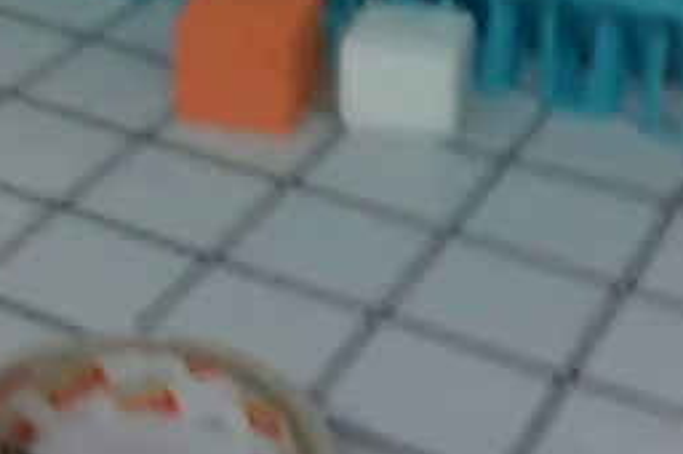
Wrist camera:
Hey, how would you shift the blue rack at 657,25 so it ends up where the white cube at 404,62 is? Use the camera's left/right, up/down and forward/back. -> 0.068 m to the left / 0.010 m down / 0.006 m forward
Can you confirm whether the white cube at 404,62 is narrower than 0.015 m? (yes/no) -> No
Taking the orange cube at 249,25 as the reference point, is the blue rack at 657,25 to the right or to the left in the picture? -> Right
